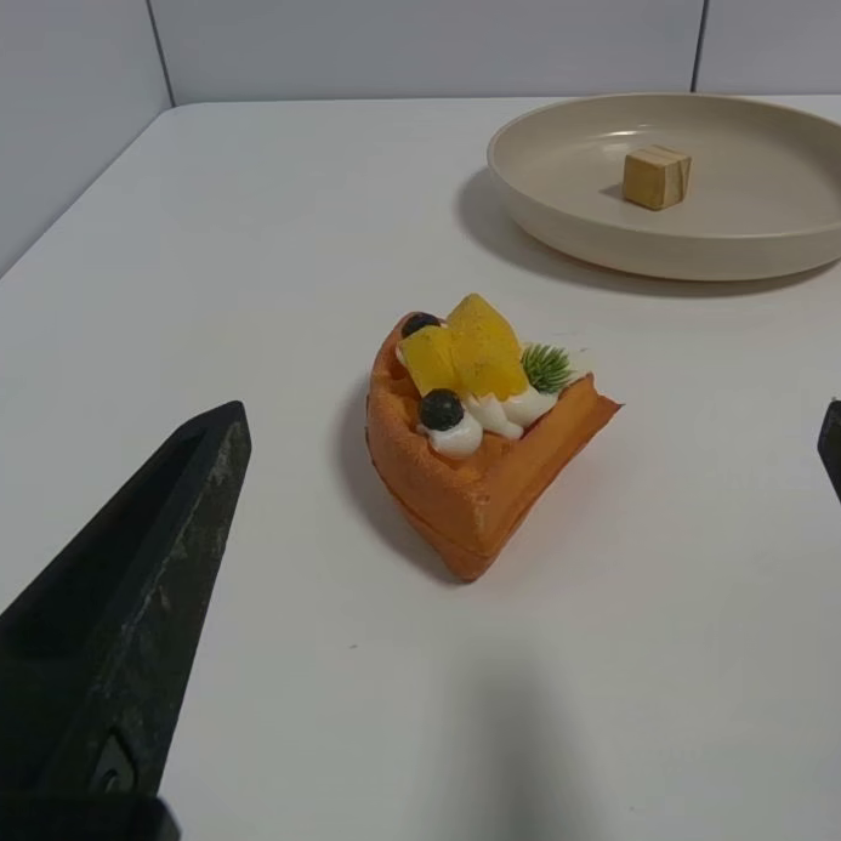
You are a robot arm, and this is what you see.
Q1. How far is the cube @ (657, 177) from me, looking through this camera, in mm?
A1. 419

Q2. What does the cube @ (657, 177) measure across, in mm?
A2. 35

